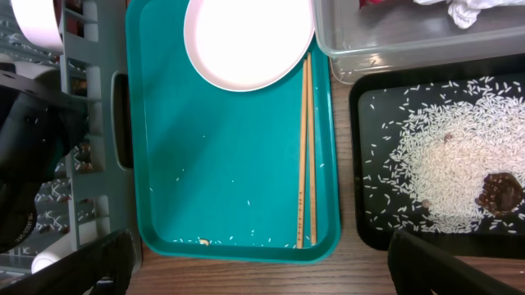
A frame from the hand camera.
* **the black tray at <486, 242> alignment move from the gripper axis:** Right by 233 mm, down by 133 mm.
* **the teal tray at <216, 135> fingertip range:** 296 mm.
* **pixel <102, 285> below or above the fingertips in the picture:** Below.
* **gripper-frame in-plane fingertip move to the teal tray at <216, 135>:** Left by 65 mm, down by 72 mm.
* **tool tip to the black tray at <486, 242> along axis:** 137 mm.
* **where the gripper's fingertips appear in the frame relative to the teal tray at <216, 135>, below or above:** Below.
